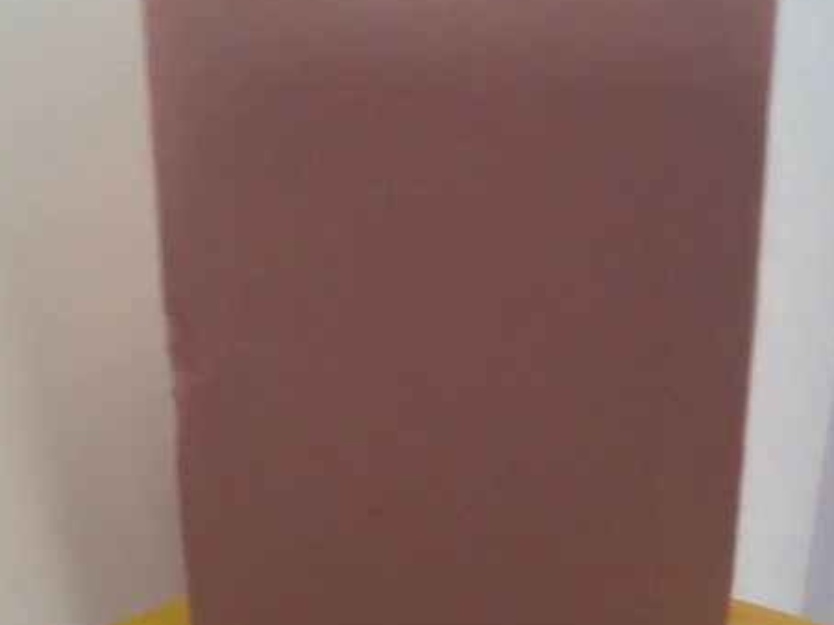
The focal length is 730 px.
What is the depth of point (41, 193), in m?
0.110
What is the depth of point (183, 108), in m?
0.048
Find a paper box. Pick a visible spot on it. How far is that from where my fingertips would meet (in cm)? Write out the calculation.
Where the fingertips would meet: at (467, 601), depth ≈ 9.4 cm
Paper box: at (457, 309), depth ≈ 5.2 cm
Forward = object depth - fingertip depth = 5.2 - 9.4 = -4.2 cm
Right of the fingertips ≈ -0.1 cm
Down from the fingertips ≈ -3.7 cm
Straight-line distance = √(forward² + right² + down²) = √((-4.2)² + (-0.1)² + (-3.7)²) = 5.6 cm
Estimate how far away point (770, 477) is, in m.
0.351
